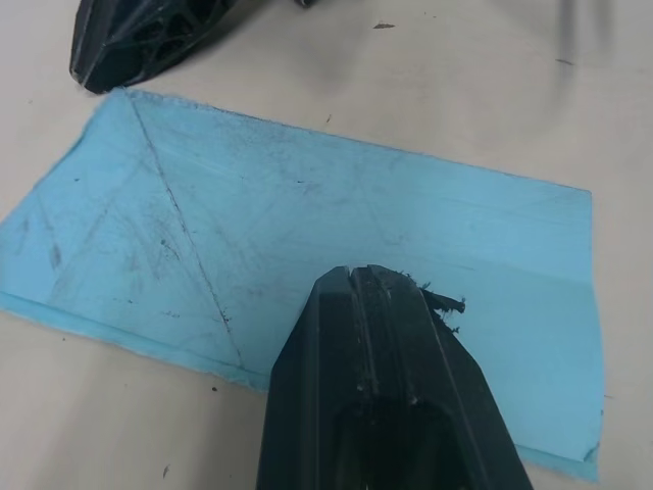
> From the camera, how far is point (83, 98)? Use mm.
Close to 127mm.
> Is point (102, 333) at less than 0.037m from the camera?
no
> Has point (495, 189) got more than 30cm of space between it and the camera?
no
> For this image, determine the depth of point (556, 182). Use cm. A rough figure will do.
It's about 12cm away.
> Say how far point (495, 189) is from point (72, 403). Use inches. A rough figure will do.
It's about 5in.
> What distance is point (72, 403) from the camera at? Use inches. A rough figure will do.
I'd estimate 3in.
